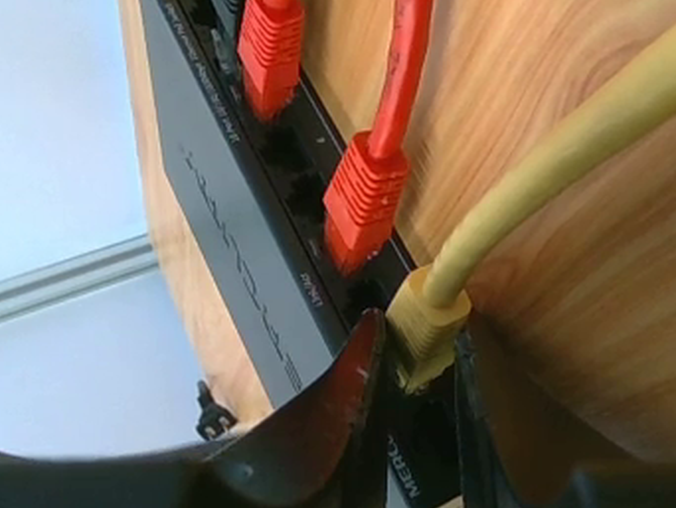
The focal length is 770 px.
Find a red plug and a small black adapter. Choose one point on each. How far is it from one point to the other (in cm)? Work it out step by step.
Red plug: pixel (360, 196), depth ~ 14.2 cm
Small black adapter: pixel (248, 176), depth ~ 16.8 cm
Offset across the image ~ 2.8 cm
Depth offset = 16.8 - 14.2 = 2.6 cm
Straight-line distance = sqrt(offset across the image**2 + depth offset**2) = sqrt(2.8**2 + 2.6**2) = 3.8 cm
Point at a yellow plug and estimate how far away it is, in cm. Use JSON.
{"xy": [427, 329], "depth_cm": 12.9}
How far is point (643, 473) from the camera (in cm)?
3.4
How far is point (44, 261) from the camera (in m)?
0.72
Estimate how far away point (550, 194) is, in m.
0.10
